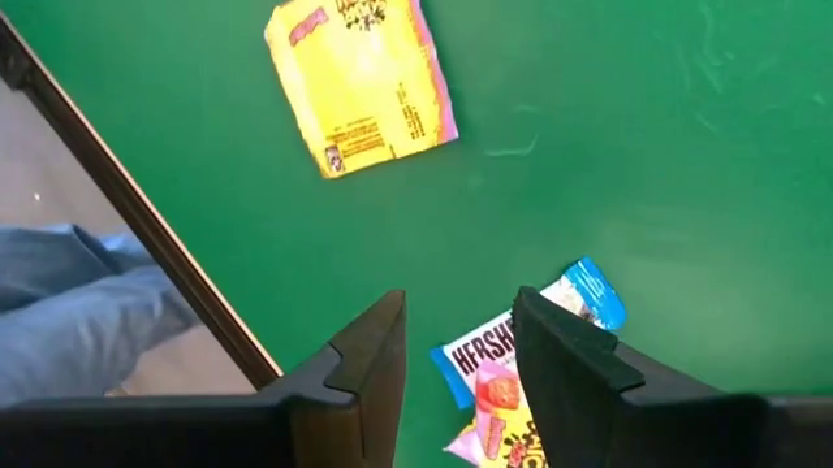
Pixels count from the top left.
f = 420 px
Which of the big yellow packet at column 352, row 46 or the slim white-and-blue candy packet at column 582, row 293 sits with a smaller gap to the image's lower border?
Answer: the slim white-and-blue candy packet
Which edge of the image, right or left, should be trimmed inward to remove the slim white-and-blue candy packet at column 582, row 293 while keeping the big yellow packet at column 352, row 46?
Answer: right
Suppose a detector swapped the horizontal pixel positions of the big yellow packet at column 352, row 46 and the slim white-and-blue candy packet at column 582, row 293, with x growing rightward. Would the x-value it gives the slim white-and-blue candy packet at column 582, row 293 be too small or too large?
Answer: too small
